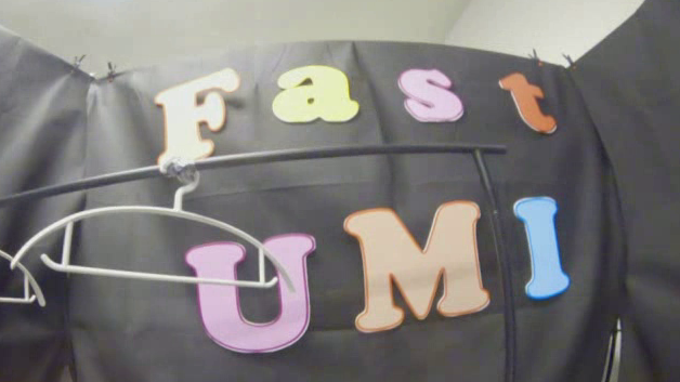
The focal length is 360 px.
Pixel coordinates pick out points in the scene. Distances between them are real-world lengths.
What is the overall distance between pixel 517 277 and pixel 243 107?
91.5 cm

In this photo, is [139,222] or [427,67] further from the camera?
[427,67]

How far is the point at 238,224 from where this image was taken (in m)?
0.80

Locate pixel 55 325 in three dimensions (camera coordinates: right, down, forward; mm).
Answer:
(-665, 328, 548)

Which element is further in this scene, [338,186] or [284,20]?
[284,20]

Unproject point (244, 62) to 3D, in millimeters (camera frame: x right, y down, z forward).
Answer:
(-288, -499, 1050)

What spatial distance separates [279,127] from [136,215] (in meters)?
0.46

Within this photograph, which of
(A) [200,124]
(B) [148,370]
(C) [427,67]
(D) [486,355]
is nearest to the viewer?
(B) [148,370]

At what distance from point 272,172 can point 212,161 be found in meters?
0.40

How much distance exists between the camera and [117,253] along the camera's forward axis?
0.71m

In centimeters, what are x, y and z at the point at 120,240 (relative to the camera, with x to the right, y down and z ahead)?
(-53.6, 11.9, 72.0)

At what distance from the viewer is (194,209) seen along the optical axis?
2.655 feet

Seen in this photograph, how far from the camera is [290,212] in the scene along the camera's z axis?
814 millimetres

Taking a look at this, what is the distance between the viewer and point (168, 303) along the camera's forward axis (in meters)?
0.70

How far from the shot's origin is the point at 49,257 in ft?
1.94

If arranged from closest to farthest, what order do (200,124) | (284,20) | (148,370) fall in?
(148,370) < (200,124) < (284,20)

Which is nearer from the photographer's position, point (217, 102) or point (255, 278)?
point (255, 278)

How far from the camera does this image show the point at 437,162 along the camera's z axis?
0.91 metres

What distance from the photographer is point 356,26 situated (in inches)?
80.38

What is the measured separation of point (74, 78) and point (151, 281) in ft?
2.75

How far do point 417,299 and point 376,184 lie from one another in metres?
0.33

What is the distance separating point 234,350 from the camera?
695mm

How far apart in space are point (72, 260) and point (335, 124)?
0.81 metres
